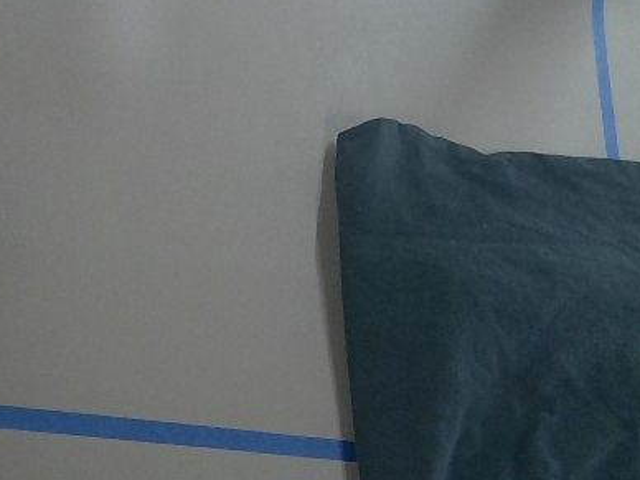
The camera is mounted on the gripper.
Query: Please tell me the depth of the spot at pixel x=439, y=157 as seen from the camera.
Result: 450 millimetres.
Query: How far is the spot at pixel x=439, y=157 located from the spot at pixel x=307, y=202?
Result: 85 millimetres.
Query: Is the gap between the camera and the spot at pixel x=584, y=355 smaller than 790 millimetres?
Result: Yes.
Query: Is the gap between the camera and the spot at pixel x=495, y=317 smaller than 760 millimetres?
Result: Yes.
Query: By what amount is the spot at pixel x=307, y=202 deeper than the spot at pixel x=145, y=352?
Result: 60 millimetres.
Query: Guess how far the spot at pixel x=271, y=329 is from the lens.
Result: 389 millimetres.
